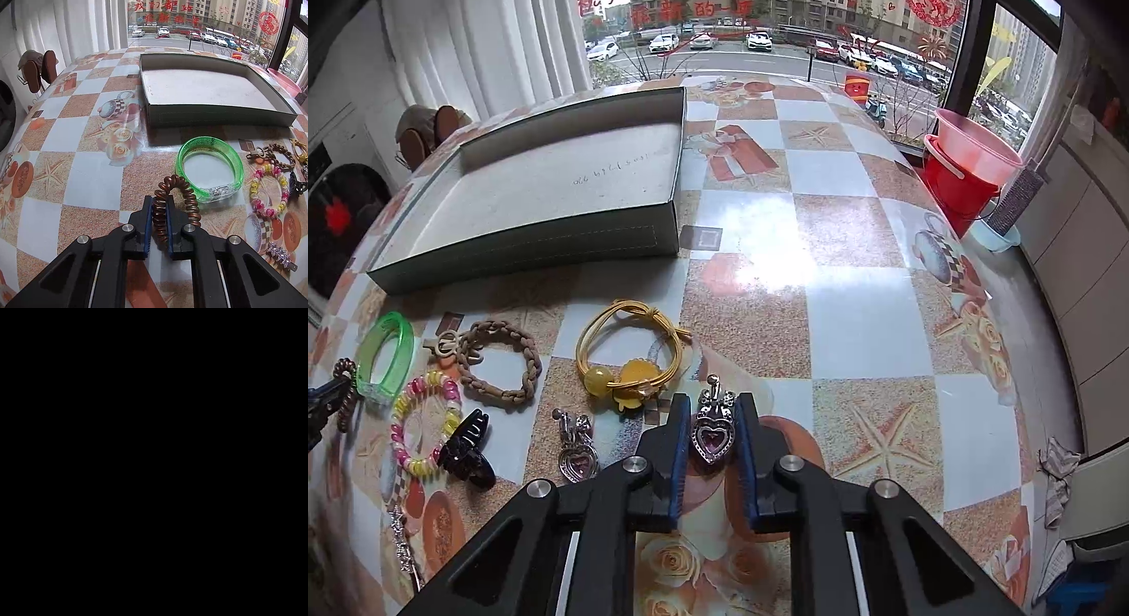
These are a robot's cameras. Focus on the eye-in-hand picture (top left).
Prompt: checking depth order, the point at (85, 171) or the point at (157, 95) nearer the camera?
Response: The point at (85, 171) is closer to the camera.

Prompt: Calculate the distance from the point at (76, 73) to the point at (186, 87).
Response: 27.6 cm or so.

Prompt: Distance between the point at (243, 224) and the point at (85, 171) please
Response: Around 17.4 cm.

